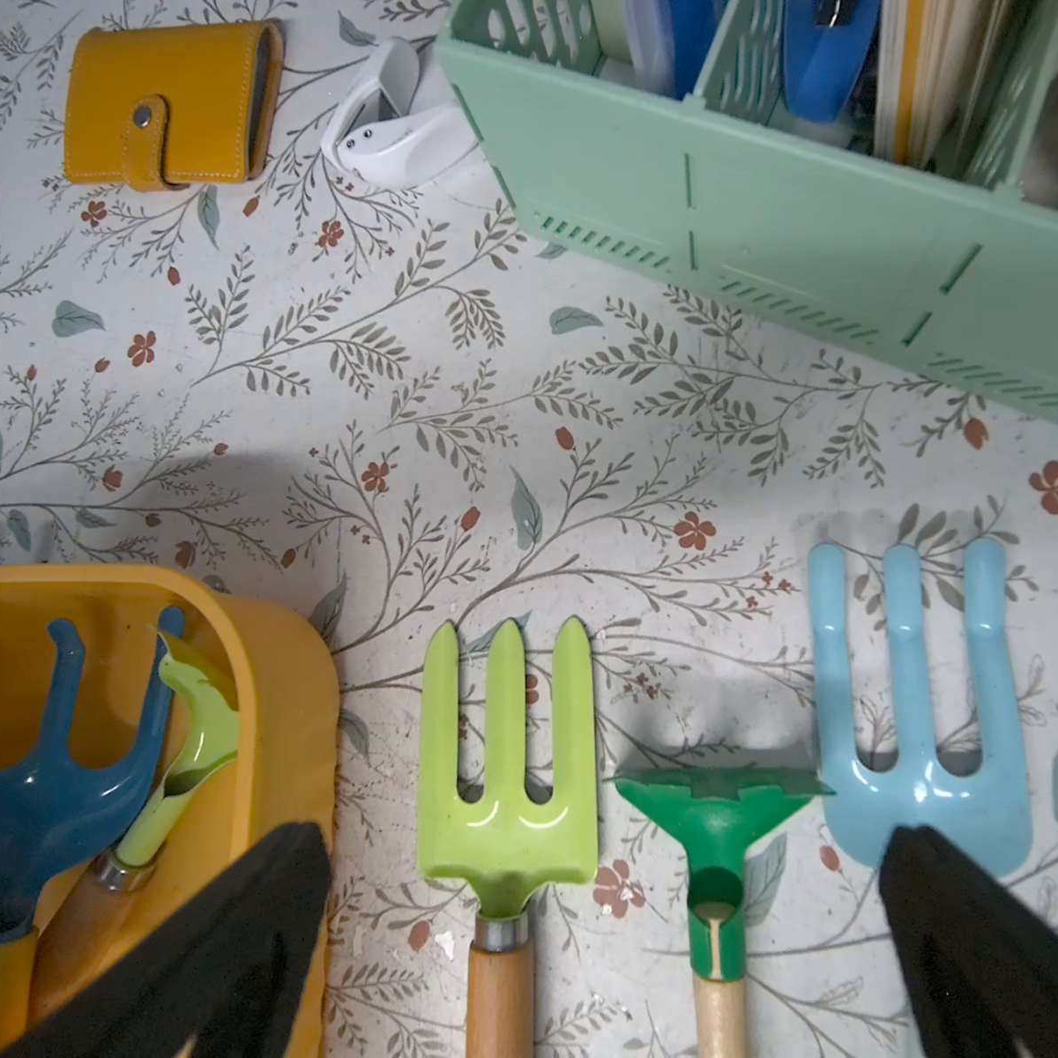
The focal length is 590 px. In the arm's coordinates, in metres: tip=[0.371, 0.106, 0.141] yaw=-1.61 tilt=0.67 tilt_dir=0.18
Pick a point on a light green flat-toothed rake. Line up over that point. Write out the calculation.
Light green flat-toothed rake: at (195, 733)
Where the gripper would land: (676, 733)
Offset right in the image ≈ -0.198 m
Offset up in the image ≈ -0.005 m
Image right, in the arm's axes = (cos(yaw), sin(yaw)) = (cos(-1.61), sin(-1.61)) = (-0.039, -0.999)
Image up, in the arm's axes = (-sin(yaw), cos(yaw)) = (0.999, -0.039)
Move = offset right × image right + offset up × image up = -0.198 × (-0.039, -0.999) + (-0.005) × (0.999, -0.039) = (0.003, 0.198) m
Target = tip + move = (0.371, 0.106) + (0.003, 0.198) = (0.374, 0.304) m
Length of the move = √(0.003² + 0.198²) = 0.198 m
Lined up already (within 0.02 m)? 0.198 ≥ 0.02, so no
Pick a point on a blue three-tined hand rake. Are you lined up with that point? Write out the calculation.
Blue three-tined hand rake: at (30, 796)
Where the gripper would land: (676, 733)
Offset right in the image ≈ -0.260 m
Offset up in the image ≈ -0.028 m
Image right, in the arm's axes = (cos(yaw), sin(yaw)) = (cos(-1.61), sin(-1.61)) = (-0.039, -0.999)
Image up, in the arm's axes = (-sin(yaw), cos(yaw)) = (0.999, -0.039)
Move = offset right × image right + offset up × image up = -0.260 × (-0.039, -0.999) + (-0.028) × (0.999, -0.039) = (-0.018, 0.261) m
Target = tip + move = (0.371, 0.106) + (-0.018, 0.261) = (0.353, 0.367) m
Length of the move = √((-0.018)² + 0.261²) = 0.262 m
Lined up (within 0.02 m)? 0.262 ≥ 0.02, so no
